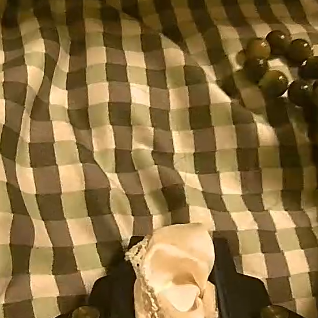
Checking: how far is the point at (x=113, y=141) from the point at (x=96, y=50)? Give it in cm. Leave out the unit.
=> 4.6
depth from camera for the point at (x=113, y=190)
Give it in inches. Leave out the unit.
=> 5.1
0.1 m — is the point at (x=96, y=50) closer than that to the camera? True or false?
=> False.
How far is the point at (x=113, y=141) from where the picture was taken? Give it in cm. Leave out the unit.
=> 14.2
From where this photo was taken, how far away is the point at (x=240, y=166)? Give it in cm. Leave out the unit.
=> 14.8
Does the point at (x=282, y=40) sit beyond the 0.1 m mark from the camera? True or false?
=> True.
